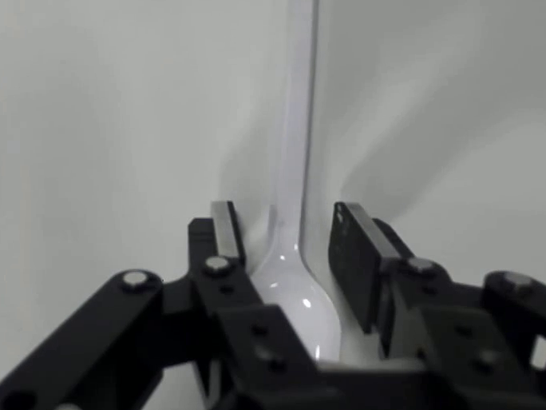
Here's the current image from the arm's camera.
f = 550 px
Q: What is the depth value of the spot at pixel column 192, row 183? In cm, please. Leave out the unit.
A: 16.5
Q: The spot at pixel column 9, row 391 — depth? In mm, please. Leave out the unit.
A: 82
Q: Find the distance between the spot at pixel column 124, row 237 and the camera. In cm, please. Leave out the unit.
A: 16.8
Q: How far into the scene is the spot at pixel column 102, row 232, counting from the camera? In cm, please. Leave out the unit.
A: 16.7
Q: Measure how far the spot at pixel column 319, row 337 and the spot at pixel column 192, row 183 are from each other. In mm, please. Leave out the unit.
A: 66
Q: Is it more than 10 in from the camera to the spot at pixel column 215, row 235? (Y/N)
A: N
